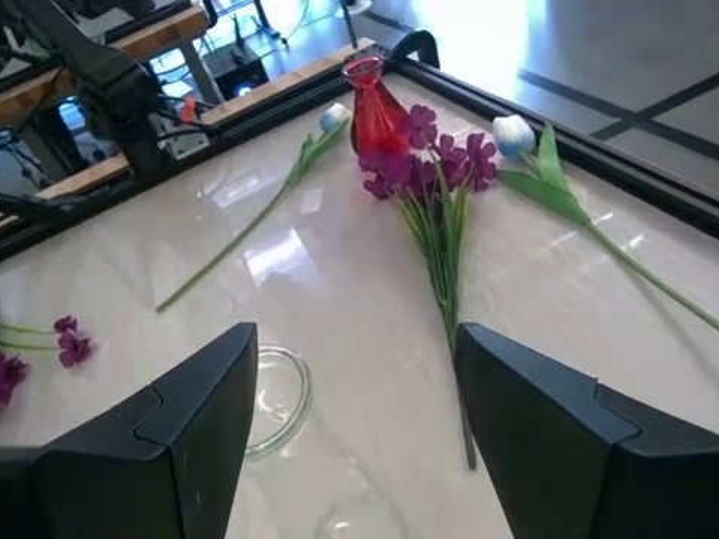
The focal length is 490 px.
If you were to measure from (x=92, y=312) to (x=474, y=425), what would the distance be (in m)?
0.477

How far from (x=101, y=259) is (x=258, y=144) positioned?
0.817 feet

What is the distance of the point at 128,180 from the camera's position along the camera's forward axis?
64.9cm

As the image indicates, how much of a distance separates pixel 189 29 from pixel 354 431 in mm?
1558

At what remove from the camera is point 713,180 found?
1.595 m

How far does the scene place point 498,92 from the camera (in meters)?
2.344

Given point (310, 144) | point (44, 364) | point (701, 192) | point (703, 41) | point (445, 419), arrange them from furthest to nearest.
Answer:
point (703, 41) > point (310, 144) > point (44, 364) > point (701, 192) > point (445, 419)

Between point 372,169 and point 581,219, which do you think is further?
point 372,169

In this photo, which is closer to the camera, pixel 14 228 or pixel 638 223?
pixel 638 223

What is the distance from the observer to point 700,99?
6.257ft

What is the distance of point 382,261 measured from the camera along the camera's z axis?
420 mm

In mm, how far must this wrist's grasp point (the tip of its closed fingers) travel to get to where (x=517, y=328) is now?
253

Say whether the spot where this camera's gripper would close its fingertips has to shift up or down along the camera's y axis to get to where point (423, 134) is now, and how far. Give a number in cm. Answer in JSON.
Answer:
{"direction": "up", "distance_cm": 13.5}

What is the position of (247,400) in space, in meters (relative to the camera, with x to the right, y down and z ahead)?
(-0.021, 0.025, 0.091)

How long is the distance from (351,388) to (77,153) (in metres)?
1.596

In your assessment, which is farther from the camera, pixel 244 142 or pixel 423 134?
pixel 244 142

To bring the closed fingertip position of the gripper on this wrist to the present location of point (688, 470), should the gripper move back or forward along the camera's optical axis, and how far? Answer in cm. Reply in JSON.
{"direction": "back", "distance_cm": 5.7}

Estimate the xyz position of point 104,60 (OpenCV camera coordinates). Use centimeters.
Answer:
(-30.2, -24.7, 54.7)

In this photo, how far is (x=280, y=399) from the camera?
0.345m

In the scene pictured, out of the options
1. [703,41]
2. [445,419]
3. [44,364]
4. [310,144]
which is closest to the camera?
[445,419]

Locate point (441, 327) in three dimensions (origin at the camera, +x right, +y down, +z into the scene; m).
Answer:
(0.058, 0.041, 0.355)

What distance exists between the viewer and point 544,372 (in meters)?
0.083

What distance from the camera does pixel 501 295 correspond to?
36.2 centimetres

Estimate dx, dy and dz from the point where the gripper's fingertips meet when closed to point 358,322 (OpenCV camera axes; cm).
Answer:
(-0.3, 2.3, 26.8)

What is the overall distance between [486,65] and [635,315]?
2.566 metres

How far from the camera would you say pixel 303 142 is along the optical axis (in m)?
0.580

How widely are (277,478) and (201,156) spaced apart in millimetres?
478
